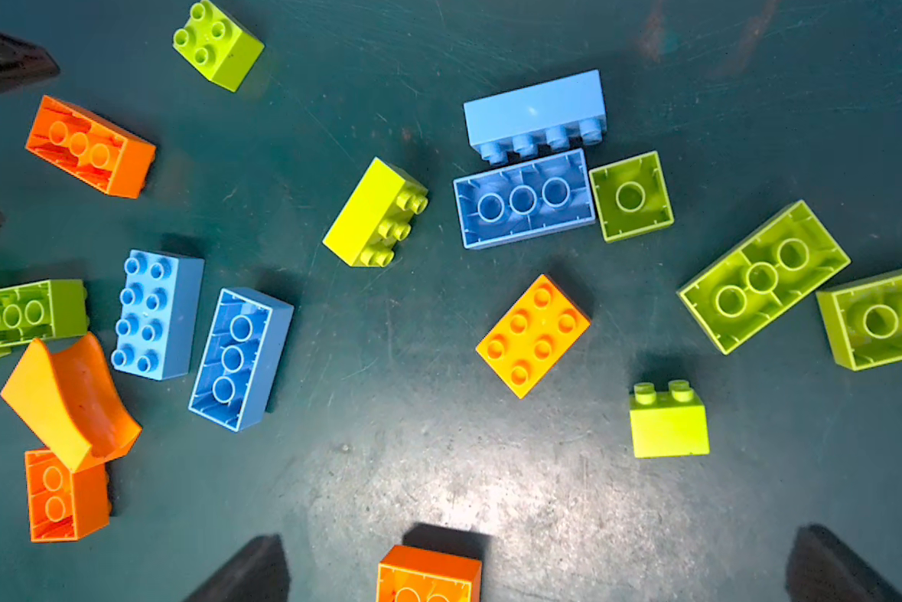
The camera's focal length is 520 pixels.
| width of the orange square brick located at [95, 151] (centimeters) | 3.6 |
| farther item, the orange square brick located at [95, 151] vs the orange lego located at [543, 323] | orange square brick |
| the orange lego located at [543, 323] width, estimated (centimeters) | 3.2 |
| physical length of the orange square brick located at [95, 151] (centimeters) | 7.5 |
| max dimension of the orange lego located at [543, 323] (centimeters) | 4.8 |
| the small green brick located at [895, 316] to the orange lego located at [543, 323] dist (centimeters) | 14.7 |
